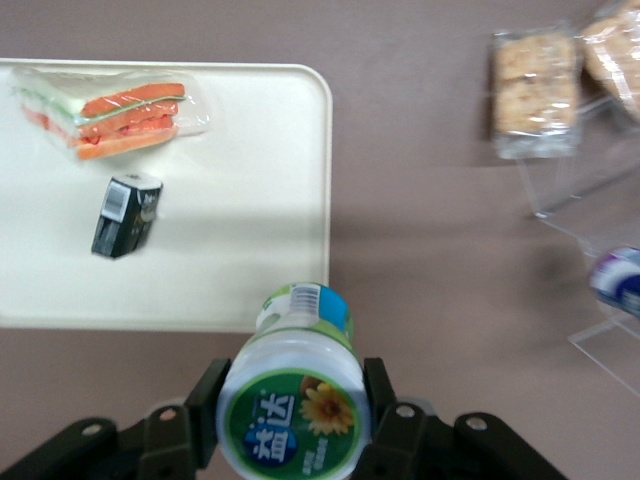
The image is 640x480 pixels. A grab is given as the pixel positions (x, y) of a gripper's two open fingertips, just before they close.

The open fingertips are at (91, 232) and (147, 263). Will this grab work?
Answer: Yes

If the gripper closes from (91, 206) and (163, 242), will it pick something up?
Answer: Yes

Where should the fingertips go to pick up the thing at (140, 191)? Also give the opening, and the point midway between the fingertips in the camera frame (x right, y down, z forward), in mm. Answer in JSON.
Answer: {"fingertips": [[100, 185], [159, 243]], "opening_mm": 75, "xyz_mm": [-185, -25, 366]}

